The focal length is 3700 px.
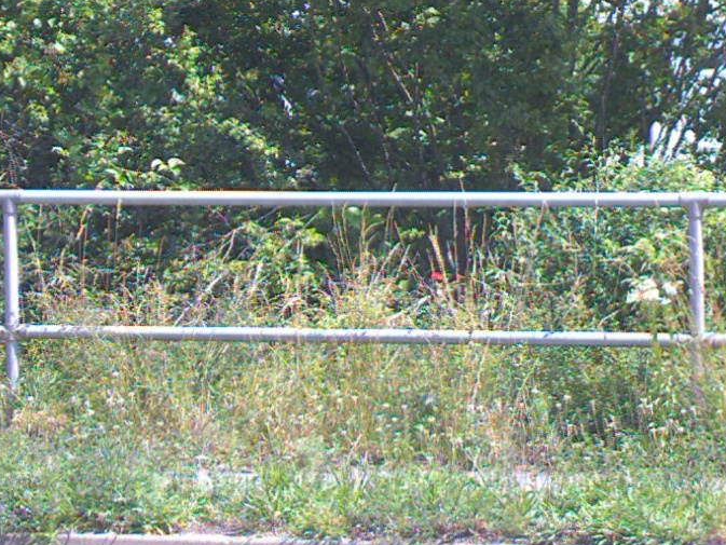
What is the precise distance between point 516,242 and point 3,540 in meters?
6.67

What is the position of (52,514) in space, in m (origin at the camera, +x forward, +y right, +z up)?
(13.15, -1.10, -0.85)

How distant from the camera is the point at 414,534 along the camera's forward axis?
509 inches

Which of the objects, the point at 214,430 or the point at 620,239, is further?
the point at 620,239

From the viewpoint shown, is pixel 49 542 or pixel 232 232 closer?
pixel 49 542

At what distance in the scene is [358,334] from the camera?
1608 centimetres

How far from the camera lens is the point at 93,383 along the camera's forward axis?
16243mm

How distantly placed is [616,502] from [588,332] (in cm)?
332

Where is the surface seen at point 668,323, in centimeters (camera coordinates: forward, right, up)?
(1667, 137, -22)

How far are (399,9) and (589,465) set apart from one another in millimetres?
3101

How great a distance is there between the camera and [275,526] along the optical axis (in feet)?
43.0

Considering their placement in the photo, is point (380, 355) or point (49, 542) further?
point (380, 355)

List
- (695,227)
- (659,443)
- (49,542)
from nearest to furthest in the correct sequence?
(49,542) < (659,443) < (695,227)

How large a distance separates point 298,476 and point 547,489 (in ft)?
3.02

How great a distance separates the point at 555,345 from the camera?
15.8 m

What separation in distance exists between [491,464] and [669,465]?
2664 mm

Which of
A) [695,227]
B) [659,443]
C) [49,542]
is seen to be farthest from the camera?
[695,227]

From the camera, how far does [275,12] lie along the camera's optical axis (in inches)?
758

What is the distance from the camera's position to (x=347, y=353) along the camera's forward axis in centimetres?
1642

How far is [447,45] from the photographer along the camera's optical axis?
1824cm

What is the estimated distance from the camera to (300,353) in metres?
16.6

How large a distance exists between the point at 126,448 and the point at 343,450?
3.25ft

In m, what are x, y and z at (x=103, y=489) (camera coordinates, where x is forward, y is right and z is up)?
(13.22, -0.93, -0.77)
